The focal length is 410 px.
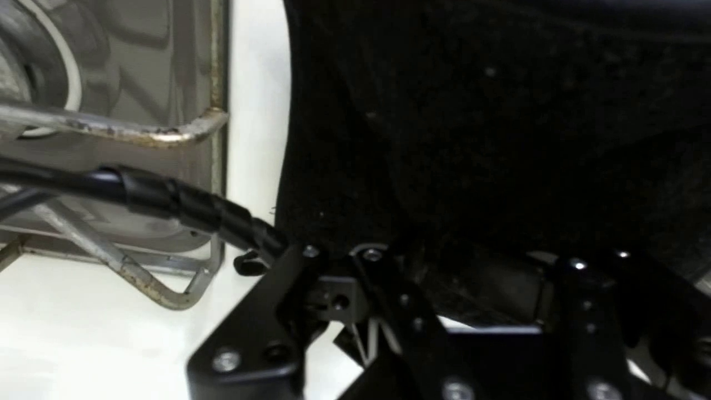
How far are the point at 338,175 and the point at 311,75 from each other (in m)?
0.042

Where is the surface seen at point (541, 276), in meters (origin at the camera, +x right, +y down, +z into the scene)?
(0.057, 0.023, 0.126)

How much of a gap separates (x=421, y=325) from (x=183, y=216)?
0.089 meters

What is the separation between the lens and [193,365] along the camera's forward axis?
0.084 meters

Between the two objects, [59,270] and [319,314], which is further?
[59,270]

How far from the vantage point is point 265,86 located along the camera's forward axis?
177mm

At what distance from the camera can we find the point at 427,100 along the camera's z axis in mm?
147

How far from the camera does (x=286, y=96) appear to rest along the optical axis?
0.179 metres

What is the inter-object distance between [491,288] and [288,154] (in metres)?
0.097

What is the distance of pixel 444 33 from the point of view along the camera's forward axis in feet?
0.444

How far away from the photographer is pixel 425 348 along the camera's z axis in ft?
0.265

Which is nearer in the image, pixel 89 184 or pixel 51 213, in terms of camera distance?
pixel 89 184

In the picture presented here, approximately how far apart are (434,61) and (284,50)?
65mm

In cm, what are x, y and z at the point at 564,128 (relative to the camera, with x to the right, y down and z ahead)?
(7.1, -2.6, 14.2)

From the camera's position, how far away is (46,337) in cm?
27.3

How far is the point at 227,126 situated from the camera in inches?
7.42

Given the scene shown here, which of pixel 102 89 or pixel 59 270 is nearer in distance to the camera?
pixel 102 89

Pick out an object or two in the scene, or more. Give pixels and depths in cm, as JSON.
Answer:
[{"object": "black trivet mat", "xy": [472, 139], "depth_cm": 15.0}, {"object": "burner grates", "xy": [178, 133], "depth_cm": 15.5}]
